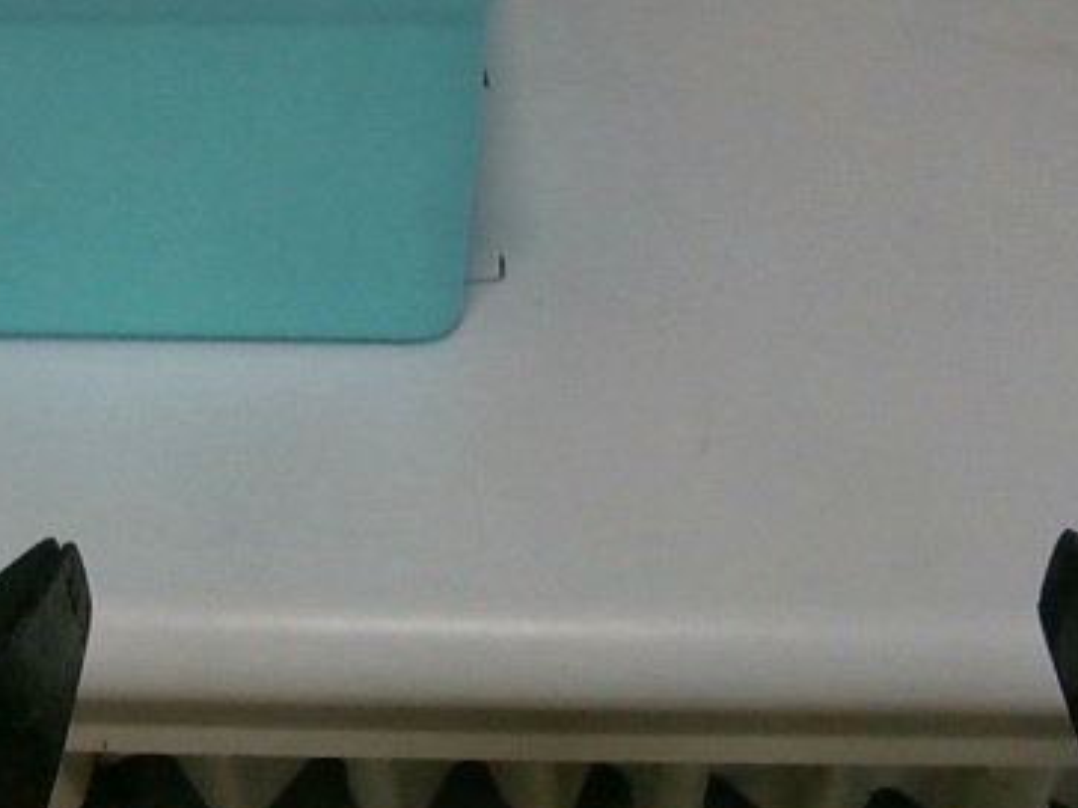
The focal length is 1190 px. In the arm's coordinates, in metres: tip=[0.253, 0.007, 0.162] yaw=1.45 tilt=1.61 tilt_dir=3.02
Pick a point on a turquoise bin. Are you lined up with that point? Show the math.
Turquoise bin: at (28, 132)
Going straight down, the gripper lands: below the picture
Offset right in the picture ≈ -0.109 m
Offset up in the picture ≈ 0.200 m
Picture right, in the arm's axes = (cos(yaw), sin(yaw)) = (cos(1.45), sin(1.45)) = (0.121, 0.993)
Picture up, in the arm's axes = (-sin(yaw), cos(yaw)) = (-0.993, 0.121)
Move = offset right × picture right + offset up × picture up = -0.109 × (0.121, 0.993) + 0.200 × (-0.993, 0.121) = (-0.212, -0.084) m
New position = tip + move = (0.253, 0.007) + (-0.212, -0.084) = (0.041, -0.077) m
Length of the move = √((-0.212)² + (-0.084)²) = 0.228 m
Lined up (within 0.02 m)? 0.228 ≥ 0.02, so no
